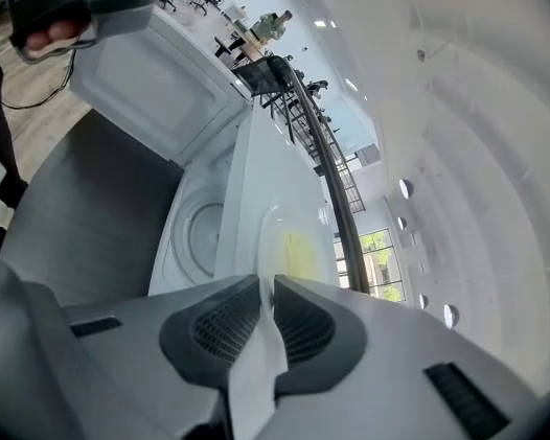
(1) I want to know how far the point at (x=257, y=191) is from the camera.
Solution: The point at (x=257, y=191) appears at a camera distance of 15.6 cm.
(2) I want to know how far the point at (x=274, y=209) is from the camera.
Solution: The point at (x=274, y=209) appears at a camera distance of 17.0 cm.
(3) I want to know how far the point at (x=146, y=145) is from the camera.
Solution: The point at (x=146, y=145) appears at a camera distance of 28.3 cm.
(4) I want to know how far the point at (x=375, y=287) is from the camera.
Solution: The point at (x=375, y=287) appears at a camera distance of 544.1 cm.
(5) I want to know how far the point at (x=131, y=210) is from the camera.
Solution: The point at (x=131, y=210) appears at a camera distance of 24.8 cm.
